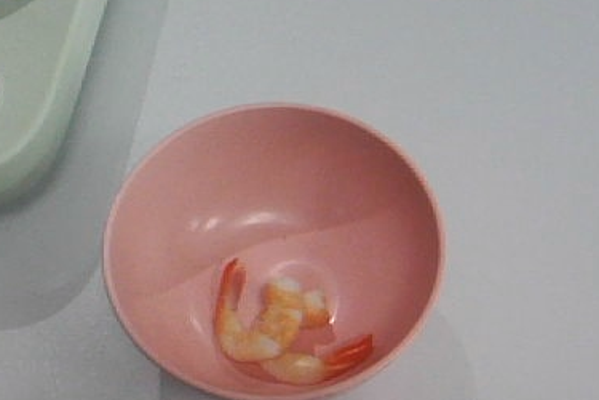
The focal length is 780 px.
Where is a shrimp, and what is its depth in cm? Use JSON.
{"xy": [291, 367], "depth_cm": 32.4}
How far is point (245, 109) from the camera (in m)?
0.34
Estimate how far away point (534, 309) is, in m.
0.35
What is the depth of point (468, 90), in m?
0.41
